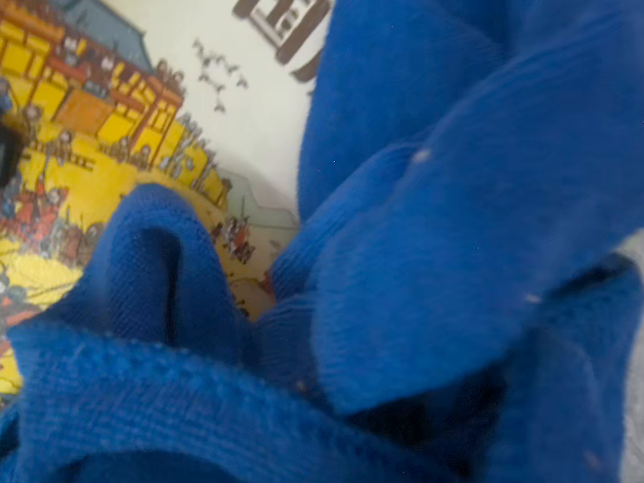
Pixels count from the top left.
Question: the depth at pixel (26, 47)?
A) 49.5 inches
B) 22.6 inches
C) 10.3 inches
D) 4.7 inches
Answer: D

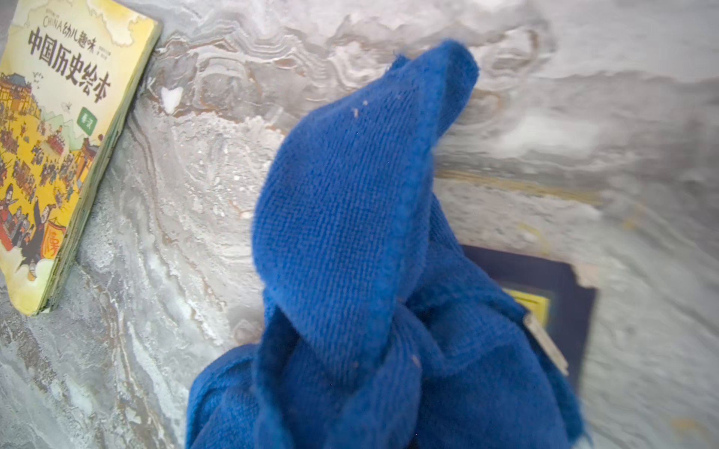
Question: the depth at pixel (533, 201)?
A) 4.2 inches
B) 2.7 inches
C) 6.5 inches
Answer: A

